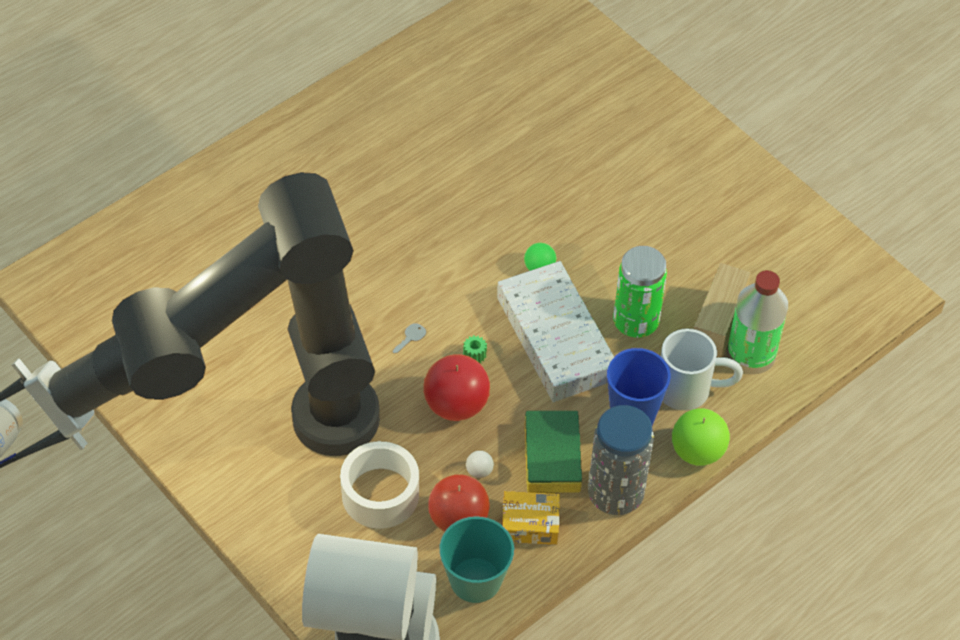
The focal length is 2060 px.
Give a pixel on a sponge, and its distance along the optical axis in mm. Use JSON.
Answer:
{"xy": [553, 451], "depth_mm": 2548}

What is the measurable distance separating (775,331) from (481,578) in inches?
19.15

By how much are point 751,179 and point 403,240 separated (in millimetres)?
491

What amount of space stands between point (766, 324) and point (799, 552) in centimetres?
97.1

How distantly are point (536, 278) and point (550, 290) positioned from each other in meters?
0.03

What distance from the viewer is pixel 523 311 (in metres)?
2.66

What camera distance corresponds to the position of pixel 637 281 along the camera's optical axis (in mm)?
2586

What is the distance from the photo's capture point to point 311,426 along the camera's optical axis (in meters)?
2.56

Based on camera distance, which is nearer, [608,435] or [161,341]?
[161,341]

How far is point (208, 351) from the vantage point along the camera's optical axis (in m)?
2.66

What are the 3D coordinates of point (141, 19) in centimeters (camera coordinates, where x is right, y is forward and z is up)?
(-67.6, 411.5, 60.0)

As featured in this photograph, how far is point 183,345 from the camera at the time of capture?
7.257ft

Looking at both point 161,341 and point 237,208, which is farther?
point 237,208

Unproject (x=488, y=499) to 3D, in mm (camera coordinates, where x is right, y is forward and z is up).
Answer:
(10, 2493, -217)

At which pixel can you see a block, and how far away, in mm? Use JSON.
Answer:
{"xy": [721, 305], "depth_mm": 2640}

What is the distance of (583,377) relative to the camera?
102.67 inches

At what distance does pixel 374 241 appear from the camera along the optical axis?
2771 mm

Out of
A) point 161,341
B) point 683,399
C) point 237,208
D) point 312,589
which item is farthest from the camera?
point 237,208

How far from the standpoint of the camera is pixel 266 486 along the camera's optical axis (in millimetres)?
2547
